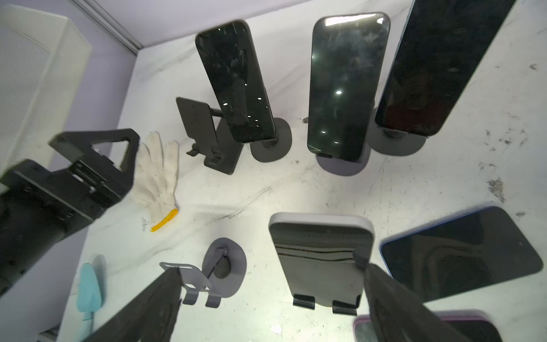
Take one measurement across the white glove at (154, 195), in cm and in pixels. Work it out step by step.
Actual size ≈ 21.4 cm
Opposite edges: (153, 231), (156, 132)
Apparent size = √((156 - 153)² + (231 - 132)²) = 99 px
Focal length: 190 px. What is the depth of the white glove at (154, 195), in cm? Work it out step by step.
Depth = focal length × actual size / apparent size = 190 × 21.4 / 99 = 41.1 cm
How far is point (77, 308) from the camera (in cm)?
38.9
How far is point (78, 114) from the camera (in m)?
0.486
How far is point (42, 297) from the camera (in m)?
0.409
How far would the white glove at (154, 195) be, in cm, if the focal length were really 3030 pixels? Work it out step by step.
Depth = focal length × actual size / apparent size = 3030 × 21.4 / 99 = 655.0 cm
